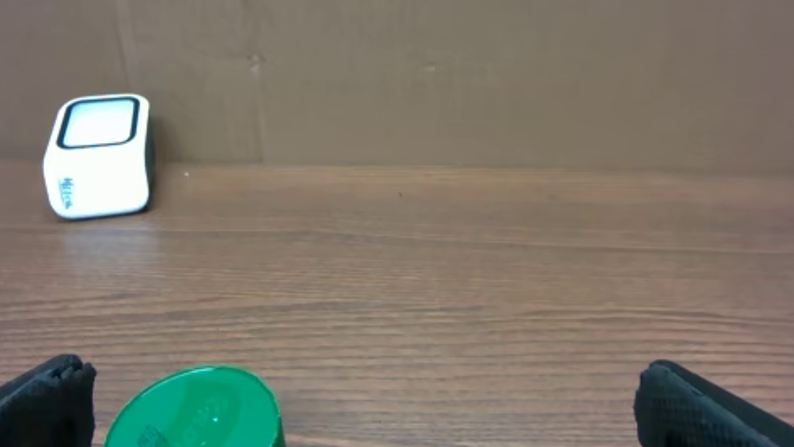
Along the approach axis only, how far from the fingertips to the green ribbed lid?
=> About 7.6 centimetres.
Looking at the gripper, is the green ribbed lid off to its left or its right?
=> Left.
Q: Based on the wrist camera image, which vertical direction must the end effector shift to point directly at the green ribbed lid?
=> Down.
